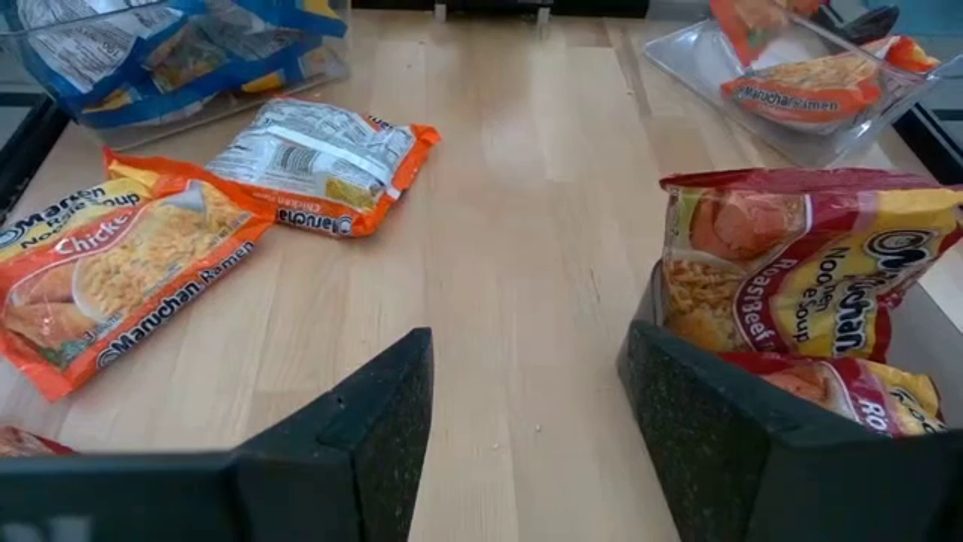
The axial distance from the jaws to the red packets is 11.0 cm.
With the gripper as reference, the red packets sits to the right.
